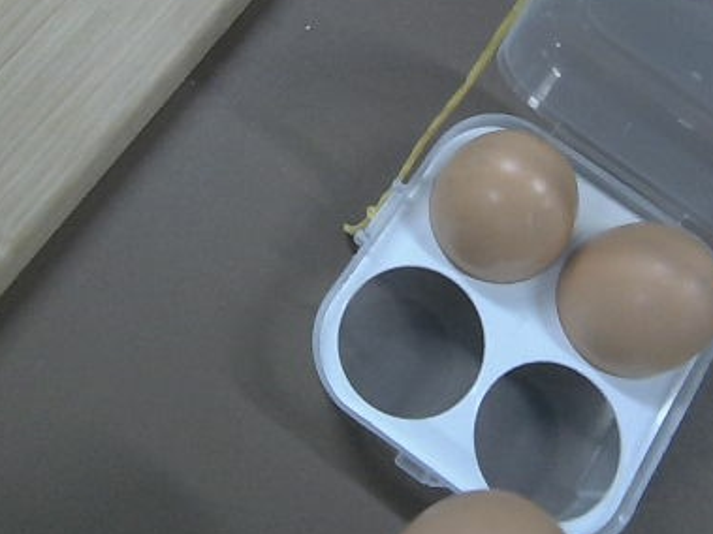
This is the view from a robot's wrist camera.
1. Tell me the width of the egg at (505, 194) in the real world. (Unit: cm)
About 4.2 centimeters.
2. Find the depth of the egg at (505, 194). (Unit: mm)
About 240 millimeters.
